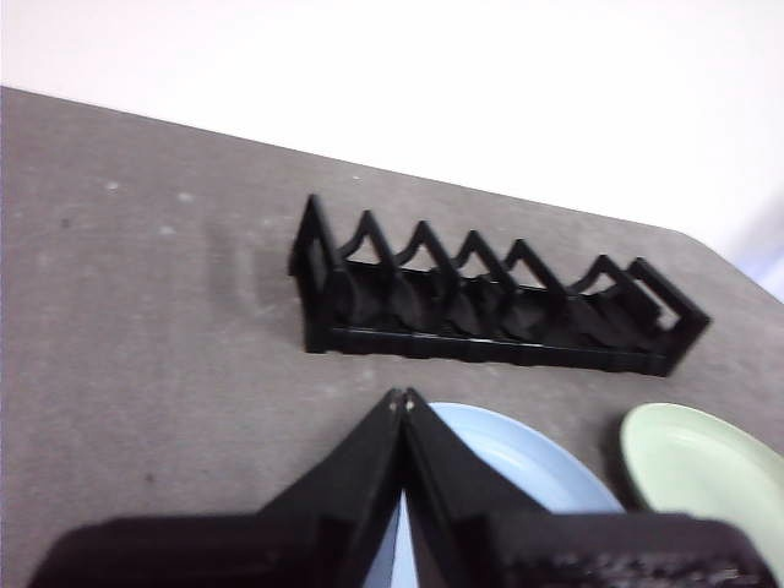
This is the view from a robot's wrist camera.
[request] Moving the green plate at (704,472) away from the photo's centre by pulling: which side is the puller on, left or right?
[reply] right
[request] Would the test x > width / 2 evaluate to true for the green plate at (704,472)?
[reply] yes
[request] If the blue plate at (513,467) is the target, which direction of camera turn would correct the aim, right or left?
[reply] right
